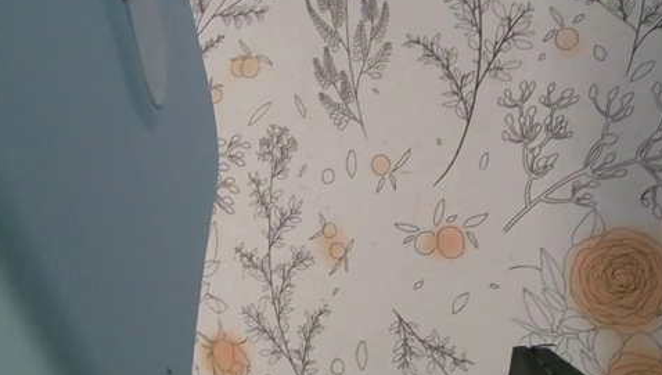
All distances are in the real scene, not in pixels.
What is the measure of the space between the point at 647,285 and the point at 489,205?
0.213 ft

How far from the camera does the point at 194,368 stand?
0.260 m

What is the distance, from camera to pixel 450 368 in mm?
235

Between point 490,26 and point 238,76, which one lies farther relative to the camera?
point 238,76

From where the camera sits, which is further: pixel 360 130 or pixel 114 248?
pixel 360 130

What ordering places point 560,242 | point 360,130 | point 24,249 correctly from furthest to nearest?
point 360,130 → point 560,242 → point 24,249

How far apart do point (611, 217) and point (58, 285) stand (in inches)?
8.83

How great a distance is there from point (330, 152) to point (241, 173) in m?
0.041

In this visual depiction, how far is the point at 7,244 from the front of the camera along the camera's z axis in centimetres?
3.5

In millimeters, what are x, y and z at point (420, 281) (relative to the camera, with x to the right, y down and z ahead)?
(36, 38, 241)

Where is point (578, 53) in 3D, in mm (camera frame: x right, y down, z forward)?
(98, -53, 233)

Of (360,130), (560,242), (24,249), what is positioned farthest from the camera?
(360,130)

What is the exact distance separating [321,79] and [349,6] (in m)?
0.034

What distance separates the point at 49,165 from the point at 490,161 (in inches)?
8.43

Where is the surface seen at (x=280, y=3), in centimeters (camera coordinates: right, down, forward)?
(-2.2, -8.2, 26.3)

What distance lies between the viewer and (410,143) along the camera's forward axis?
0.246 m

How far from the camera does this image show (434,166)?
243 mm

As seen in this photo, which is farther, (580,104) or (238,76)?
(238,76)

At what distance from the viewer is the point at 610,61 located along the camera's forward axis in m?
0.230

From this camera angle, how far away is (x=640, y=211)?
8.81 inches

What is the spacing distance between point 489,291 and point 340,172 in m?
0.077

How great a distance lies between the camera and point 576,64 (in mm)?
233

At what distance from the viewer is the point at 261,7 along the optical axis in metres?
0.265
